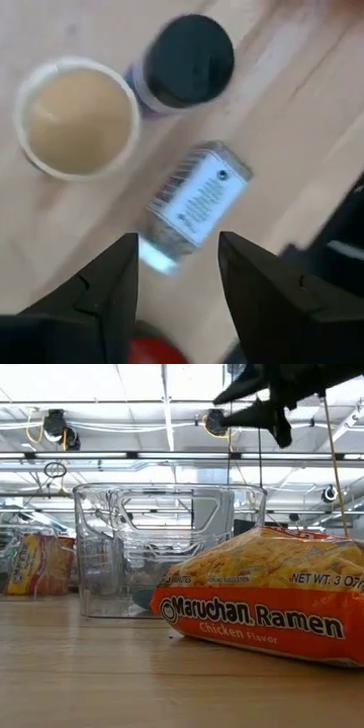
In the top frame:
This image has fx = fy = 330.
Compute the lateral displacement of the shaker jar @ x=196, y=205 from the center of the fingertips. (in mm) A rough figure will do. Seen from the wrist camera, the shaker jar @ x=196, y=205 is offset from the fingertips by 27 mm right.
Compute the lateral displacement of the tan-topped cup @ x=77, y=115 from the center of the fingertips. (in mm) A rough figure will do. Seen from the wrist camera, the tan-topped cup @ x=77, y=115 is offset from the fingertips by 42 mm left.
Compute the lateral displacement of the black-lidded jar @ x=193, y=61 from the center of the fingertips. (in mm) A rough figure will do. Seen from the wrist camera, the black-lidded jar @ x=193, y=61 is offset from the fingertips by 13 mm right.
Forward distance along the tool axis, fingertips to the tan-topped cup @ x=77, y=115? (in mm) A rough figure will do. Counting only the direction the gripper points, the tan-topped cup @ x=77, y=115 is ahead of the jaw tips by 58 mm.
How much more forward travel do the fingers need to be level with the shaker jar @ x=196, y=205? (in mm) A rough figure will do. The fingertips would come level with the shaker jar @ x=196, y=205 after a forward move of 127 mm.
How far to go forward till I'm level with the black-lidded jar @ x=193, y=61? (in mm) A rough figure will do. The remaining forward travel before the fingers are even with the black-lidded jar @ x=193, y=61 is 77 mm.
